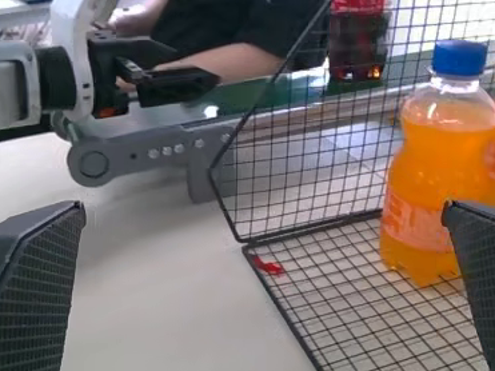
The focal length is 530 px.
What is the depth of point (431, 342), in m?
0.310
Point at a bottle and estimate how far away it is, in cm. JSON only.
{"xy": [450, 119], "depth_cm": 31.0}
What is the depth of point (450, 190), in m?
0.324
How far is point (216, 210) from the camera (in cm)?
45.7
